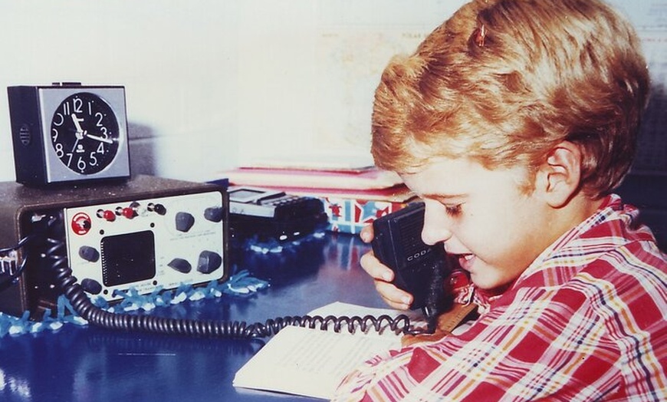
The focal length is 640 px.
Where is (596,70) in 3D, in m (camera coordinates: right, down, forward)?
(0.30, -0.15, 0.72)

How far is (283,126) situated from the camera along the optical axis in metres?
1.90

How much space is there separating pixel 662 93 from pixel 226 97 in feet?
3.80

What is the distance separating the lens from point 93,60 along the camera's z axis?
139 centimetres

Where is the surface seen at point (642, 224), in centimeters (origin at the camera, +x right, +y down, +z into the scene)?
(41, 3, 85)

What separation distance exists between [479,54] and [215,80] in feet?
3.86

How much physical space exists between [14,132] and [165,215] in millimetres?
307

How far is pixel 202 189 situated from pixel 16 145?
13.0 inches

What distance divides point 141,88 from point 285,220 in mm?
473

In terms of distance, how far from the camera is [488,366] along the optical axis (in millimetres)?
627

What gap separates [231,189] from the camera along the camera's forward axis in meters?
1.64

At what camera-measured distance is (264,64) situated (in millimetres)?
1872

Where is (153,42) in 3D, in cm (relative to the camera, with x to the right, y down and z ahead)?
(-44, -38, 155)

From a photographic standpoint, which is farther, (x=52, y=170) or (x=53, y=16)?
(x=53, y=16)

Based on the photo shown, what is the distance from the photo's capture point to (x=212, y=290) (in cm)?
111

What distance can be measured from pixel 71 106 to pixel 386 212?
736mm

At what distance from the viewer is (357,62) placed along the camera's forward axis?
181 cm

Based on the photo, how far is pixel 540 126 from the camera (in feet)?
2.39

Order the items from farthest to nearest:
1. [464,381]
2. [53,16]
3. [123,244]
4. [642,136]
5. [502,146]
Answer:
[642,136], [53,16], [123,244], [502,146], [464,381]

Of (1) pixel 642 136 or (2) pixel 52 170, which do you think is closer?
(2) pixel 52 170

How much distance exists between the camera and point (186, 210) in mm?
1087

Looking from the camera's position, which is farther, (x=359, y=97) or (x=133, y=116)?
(x=359, y=97)

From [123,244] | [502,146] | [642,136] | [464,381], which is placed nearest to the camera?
[464,381]
